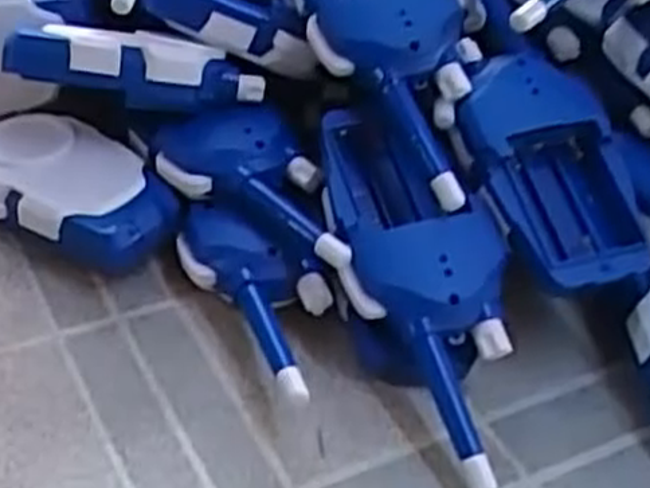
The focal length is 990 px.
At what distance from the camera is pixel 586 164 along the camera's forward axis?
0.43 meters

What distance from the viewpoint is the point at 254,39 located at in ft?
1.42

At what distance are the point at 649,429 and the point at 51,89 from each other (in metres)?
0.30

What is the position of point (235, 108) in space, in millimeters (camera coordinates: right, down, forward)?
(-40, -61, 435)

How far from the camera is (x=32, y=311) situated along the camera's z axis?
0.42 meters

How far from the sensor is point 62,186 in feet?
1.39

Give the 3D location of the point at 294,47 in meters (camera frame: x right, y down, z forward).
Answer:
(-0.014, -0.088, 0.437)

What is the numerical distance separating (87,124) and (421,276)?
0.17 metres

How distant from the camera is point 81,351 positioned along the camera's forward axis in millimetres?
410

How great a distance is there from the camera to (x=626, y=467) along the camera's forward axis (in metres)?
0.41

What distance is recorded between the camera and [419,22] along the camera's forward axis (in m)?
0.41

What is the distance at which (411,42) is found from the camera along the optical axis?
40.6 centimetres

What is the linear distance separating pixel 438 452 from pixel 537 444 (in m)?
0.04

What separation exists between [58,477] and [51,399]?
3.4cm

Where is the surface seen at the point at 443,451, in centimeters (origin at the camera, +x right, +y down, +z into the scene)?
(4.5, 7.9, 40.5)

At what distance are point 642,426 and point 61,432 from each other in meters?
0.23

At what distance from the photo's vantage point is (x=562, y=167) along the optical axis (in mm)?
435

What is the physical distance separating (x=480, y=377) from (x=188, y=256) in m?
0.13
